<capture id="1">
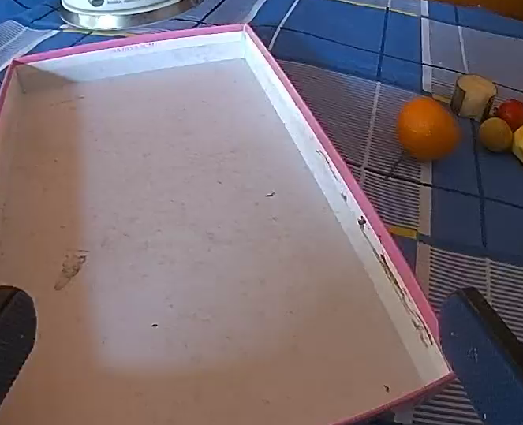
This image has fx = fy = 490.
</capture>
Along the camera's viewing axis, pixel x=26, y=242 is twenty-three centimetres out.
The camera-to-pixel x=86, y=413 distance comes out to eighteen centimetres.
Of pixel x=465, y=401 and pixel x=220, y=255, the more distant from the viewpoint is pixel x=220, y=255.
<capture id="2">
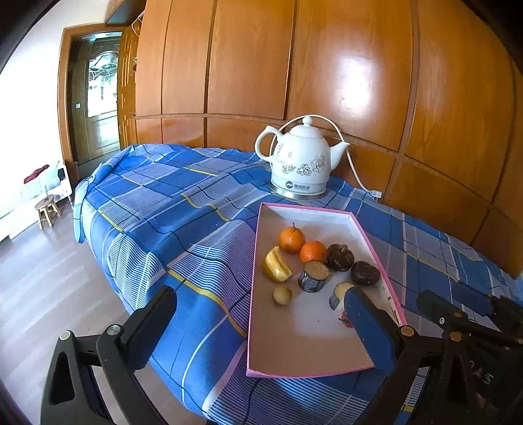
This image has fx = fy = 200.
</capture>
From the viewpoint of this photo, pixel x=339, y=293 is twenty-two centimetres away.
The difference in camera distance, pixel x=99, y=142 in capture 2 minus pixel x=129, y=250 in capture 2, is two hundred forty-five centimetres.
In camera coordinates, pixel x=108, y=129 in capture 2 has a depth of two hundred seventy-six centimetres.
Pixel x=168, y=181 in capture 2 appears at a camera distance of fifty-two centimetres.
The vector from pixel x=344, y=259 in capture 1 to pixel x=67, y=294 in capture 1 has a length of thirteen centimetres.
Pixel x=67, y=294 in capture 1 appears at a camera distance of twenty-one centimetres.
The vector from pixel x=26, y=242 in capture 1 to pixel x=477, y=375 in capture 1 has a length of twenty-two centimetres.
